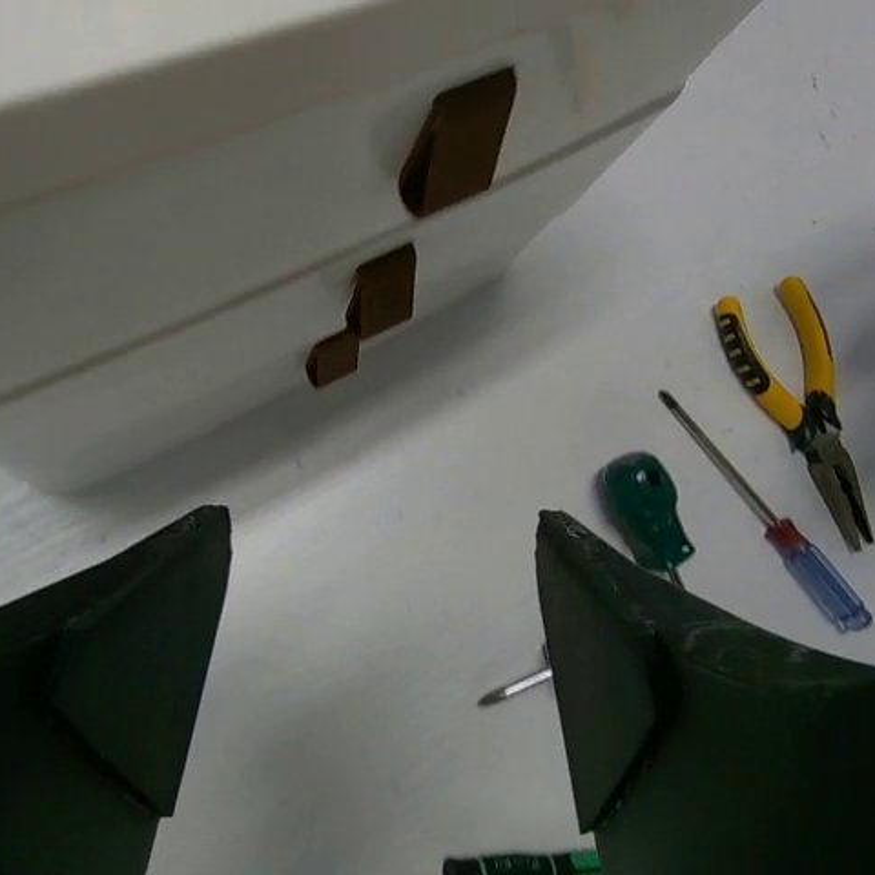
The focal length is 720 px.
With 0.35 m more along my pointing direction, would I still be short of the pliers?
No.
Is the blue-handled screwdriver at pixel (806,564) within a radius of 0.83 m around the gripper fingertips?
Yes.
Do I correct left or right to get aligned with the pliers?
Right.
